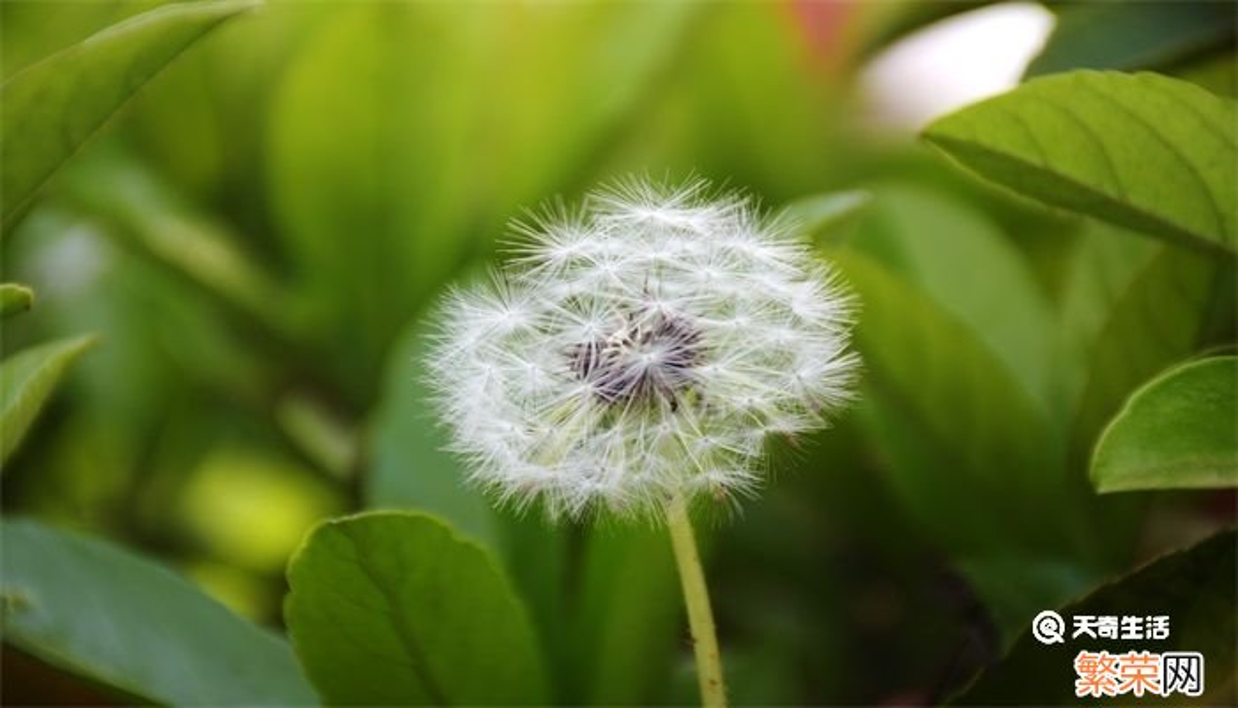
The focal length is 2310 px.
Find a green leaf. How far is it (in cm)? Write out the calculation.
Pixel: (975, 446)
Opposite edges: (855, 245), (1063, 599)
Apparent size = √((1063 − 855)² + (599 − 245)²) = 411 px
Physical size ≈ 5.3 cm
Distance from the camera = focal length × physical size ÷ apparent size = 2310 × 5.3 ÷ 411 = 29.8 cm
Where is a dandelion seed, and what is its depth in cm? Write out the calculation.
Pixel: (642, 351)
Opposite edges: (441, 407), (848, 298)
Apparent size = √((848 − 441)² + (407 − 298)²) = 421 px
Physical size ≈ 4.5 cm
Distance from the camera = focal length × physical size ÷ apparent size = 2310 × 4.5 ÷ 421 = 24.7 cm
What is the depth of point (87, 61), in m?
0.254
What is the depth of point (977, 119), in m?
0.247
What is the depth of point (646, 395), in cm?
23.5
